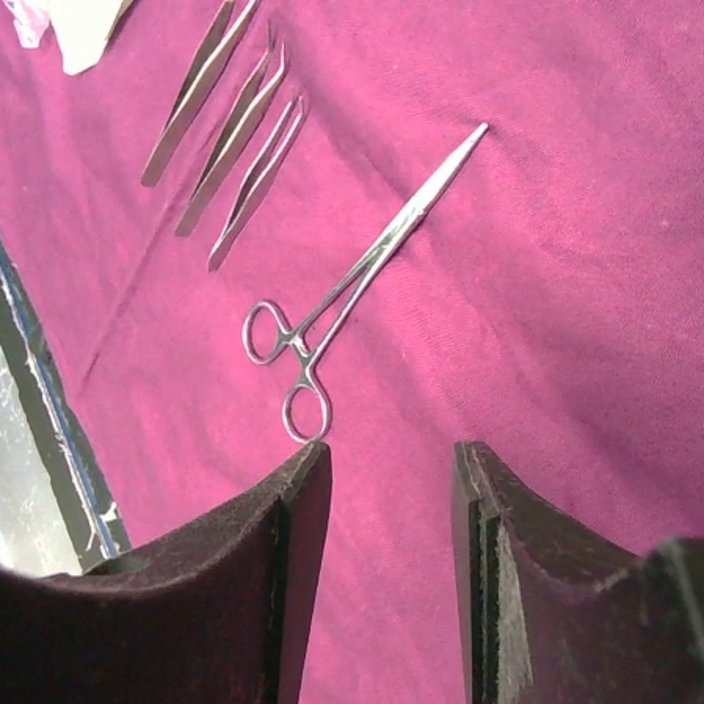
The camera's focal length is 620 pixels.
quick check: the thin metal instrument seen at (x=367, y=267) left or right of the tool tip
Left.
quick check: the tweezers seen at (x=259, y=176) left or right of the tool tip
Left.
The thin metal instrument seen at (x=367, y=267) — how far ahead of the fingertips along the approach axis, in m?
0.110m.
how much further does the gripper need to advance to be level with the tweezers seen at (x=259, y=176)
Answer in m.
0.171m.
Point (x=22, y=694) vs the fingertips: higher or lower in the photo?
Lower.
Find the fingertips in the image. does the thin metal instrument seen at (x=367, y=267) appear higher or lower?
Higher.
